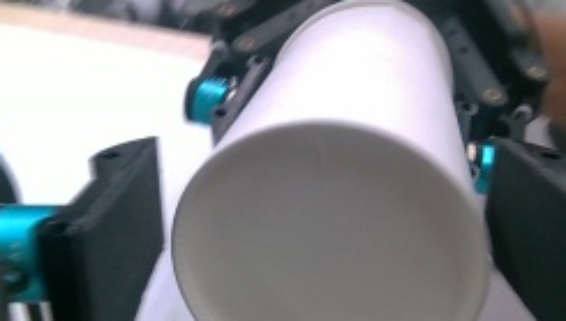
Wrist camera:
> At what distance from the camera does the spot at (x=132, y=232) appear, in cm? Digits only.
9.0
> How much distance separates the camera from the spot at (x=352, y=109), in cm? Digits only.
7.8
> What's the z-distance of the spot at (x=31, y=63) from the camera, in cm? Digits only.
46.8
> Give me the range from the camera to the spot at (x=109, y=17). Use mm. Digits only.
1842
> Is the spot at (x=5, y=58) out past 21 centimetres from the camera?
Yes.
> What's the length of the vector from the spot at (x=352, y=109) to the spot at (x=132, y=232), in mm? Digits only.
45
